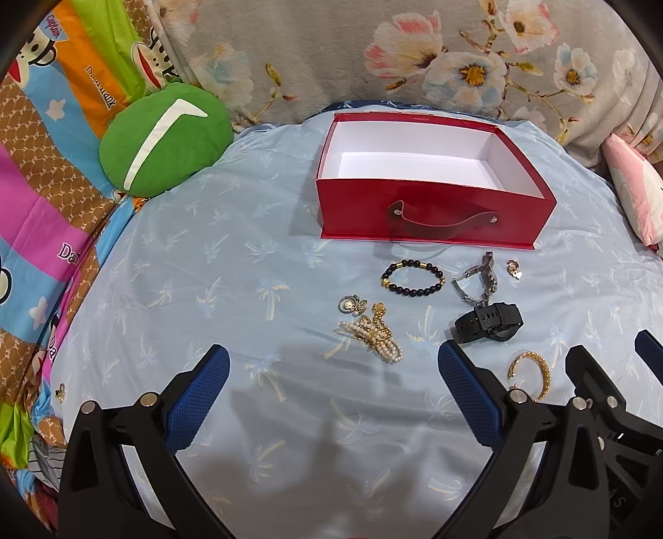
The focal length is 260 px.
How far does the floral blanket located at 373,54 lie from the point of view of this shot? Write 'can't see it' for anything that's not in the picture. 15.9 in from the camera.
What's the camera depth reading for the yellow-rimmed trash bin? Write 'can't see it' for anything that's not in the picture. can't see it
Estimate the real-world distance between pixel 229,115 and the black watch located at 489,321. Write 'can't see it' for anything that's not in the picture. Best guess: 29.3 in.
Can you see the red box? Yes
Find a green round cushion. Give the pixel, then the depth in inches. Write 'can't see it' for anything that's not in the picture. 166,139, 17.8 in
